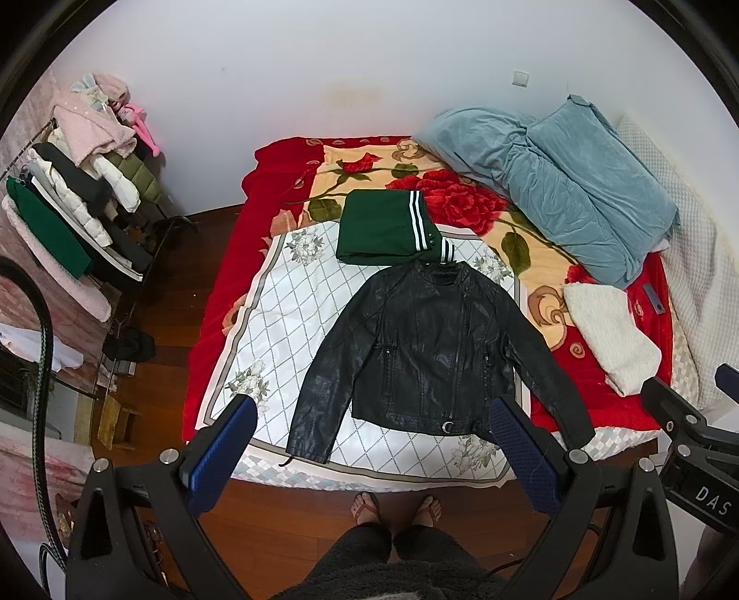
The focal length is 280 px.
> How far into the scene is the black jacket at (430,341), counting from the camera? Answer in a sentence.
That's 27.1 inches.
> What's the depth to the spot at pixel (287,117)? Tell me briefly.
42.5 inches, roughly.
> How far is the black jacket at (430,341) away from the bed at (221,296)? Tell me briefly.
Approximately 25.0 inches.
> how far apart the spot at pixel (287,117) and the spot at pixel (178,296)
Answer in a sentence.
That's roughly 43.3 inches.
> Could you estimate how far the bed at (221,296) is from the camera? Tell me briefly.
Close to 31.1 inches.
